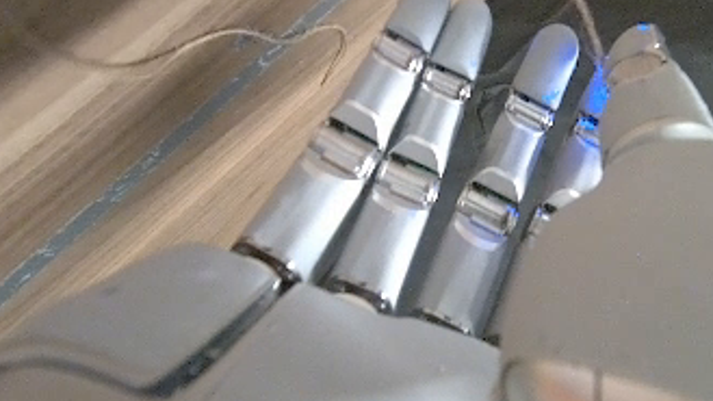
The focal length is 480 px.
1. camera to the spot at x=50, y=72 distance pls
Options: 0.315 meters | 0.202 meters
0.202 meters
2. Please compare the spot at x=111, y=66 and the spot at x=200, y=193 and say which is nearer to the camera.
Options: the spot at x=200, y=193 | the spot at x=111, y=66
the spot at x=111, y=66
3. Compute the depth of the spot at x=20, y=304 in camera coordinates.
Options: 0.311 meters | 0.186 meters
0.311 meters
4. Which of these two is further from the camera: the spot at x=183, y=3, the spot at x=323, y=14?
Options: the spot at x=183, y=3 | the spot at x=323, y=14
the spot at x=323, y=14
